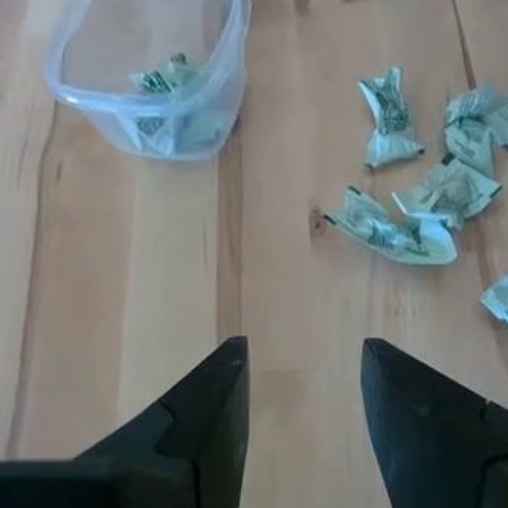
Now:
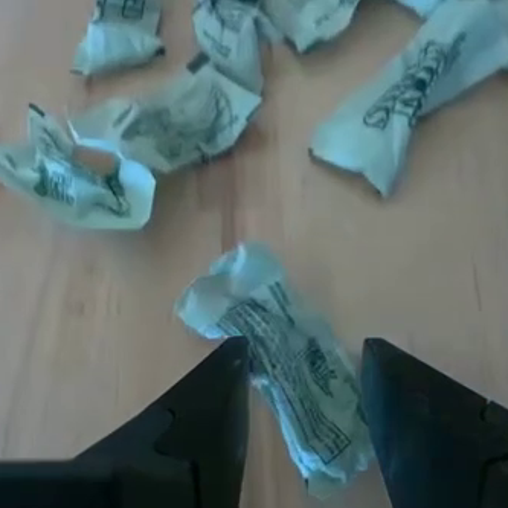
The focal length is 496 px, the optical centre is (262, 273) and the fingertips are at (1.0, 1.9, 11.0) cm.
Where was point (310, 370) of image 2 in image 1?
out of view
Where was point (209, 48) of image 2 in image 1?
[458, 150]
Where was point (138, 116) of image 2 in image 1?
[439, 197]
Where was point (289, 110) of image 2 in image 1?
out of view
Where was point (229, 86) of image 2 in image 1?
[475, 175]
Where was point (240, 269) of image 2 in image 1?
out of view
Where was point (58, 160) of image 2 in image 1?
[386, 223]
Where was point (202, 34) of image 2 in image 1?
[453, 142]
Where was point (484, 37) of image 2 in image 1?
out of view
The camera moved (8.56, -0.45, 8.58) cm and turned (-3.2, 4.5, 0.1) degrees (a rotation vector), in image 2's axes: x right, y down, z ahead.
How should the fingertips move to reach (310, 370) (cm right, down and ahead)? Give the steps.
In image 1: out of view, so can't triangulate
Depth ≈ 11.0 cm
Right of the camera = (x - centre x) * depth / focal length = (310 - 262) * 11.0 / 496 = 1.1 cm
Down from the camera = (y - centre y) * depth / focal length = (370 - 273) * 11.0 / 496 = 2.2 cm
Offset = (right, down, depth) - fingertips = (1.1, 2.2, 11.0) - (1.0, 1.9, 11.0) = (0.1, 0.3, 0.0) cm
If I closed now, would that point be between the fingertips? yes
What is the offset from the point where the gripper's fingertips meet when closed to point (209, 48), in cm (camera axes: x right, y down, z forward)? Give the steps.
In image 1: (458, 150)
Lens distortion: small
With the camera's turn undone = (458, 150) rotated by (3.2, -4.5, -0.1) degrees = (417, 124)
Shift in x = 417 - 209 = 208 px
Pixels from centre = 417 - 262 = 155 px
Depth = (focal length * move right - pixels from centre * move ahead) / shift = (496 * 8.56 - 155 * 8.58) / 208 = (4245.76 - 1329.9) / 208 = 2915.86 / 208 = 14.0 cm
Right of the camera = (x - centre x) * depth / focal length = (209 - 262) * 14.0 / 496 = -1.5 cm
Down from the camera = (y - centre y) * depth / focal length = (48 - 273) * 14.0 / 496 = -6.4 cm
Offset = (right, down, depth) - fingertips = (-1.5, -6.4, 14.0) - (1.0, 1.9, 11.0) = (-2.5, -8.3, 3.0) cm
If I closed now, would that point be between the fingertips? no
